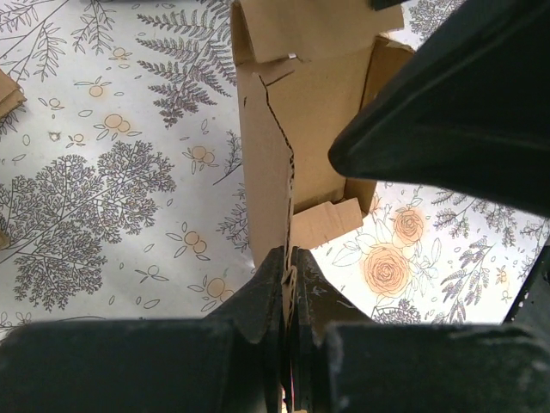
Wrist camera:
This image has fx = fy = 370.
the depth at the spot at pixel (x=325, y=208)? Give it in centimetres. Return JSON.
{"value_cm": 25.5}

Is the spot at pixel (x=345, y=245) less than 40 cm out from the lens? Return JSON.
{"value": true}

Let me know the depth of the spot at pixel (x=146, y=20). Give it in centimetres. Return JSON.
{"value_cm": 27.9}

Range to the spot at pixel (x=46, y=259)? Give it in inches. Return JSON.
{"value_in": 9.1}

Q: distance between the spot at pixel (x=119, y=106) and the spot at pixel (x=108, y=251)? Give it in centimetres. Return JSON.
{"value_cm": 10.0}

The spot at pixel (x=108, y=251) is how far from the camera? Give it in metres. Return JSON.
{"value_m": 0.240}

